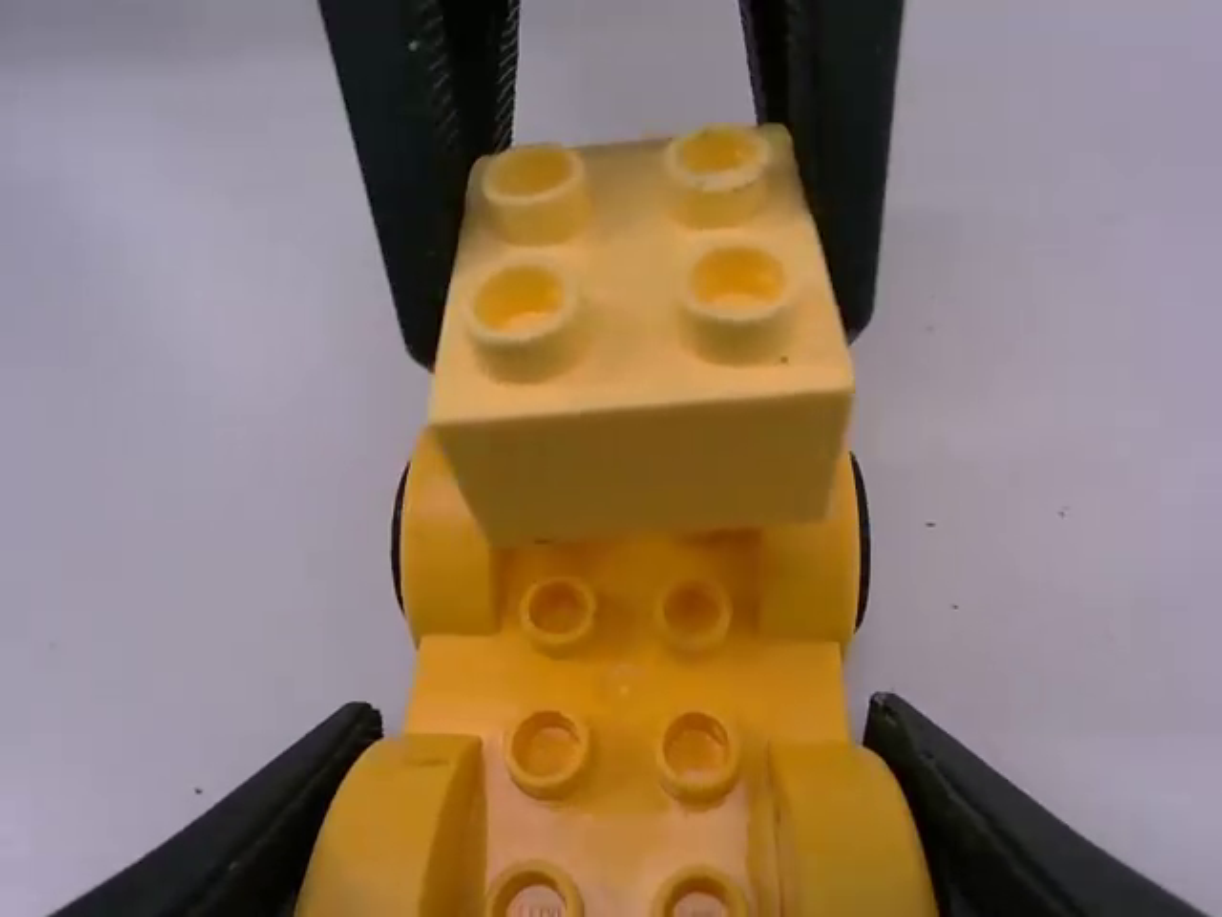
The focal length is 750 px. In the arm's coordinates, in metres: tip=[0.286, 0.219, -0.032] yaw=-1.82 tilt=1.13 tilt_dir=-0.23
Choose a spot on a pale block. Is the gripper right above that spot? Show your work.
Pale block: pixel (640, 449)
Spot straight below the gripper: (618, 742)
Error right in the image ≈ 0.005 m
Error up in the image ≈ 0.006 m
Image right, in the arm's axes = (cos(yaw), sin(yaw)) = (cos(-1.82), sin(-1.82)) = (-0.247, -0.969)
Image up, in the arm's axes = (-sin(yaw), cos(yaw)) = (0.969, -0.247)
Move = error right · image right + error up · image up = 0.005 · (-0.247, -0.969) + 0.006 · (0.969, -0.247) = (0.005, -0.006) m
Goal = tip + move = (0.286, 0.219) + (0.005, -0.006) = (0.291, 0.213) m
Distance to move = √(0.005² + (-0.006)²) = 0.008 m
Lined up (within 0.02 m)? 0.008 < 0.02, so yes
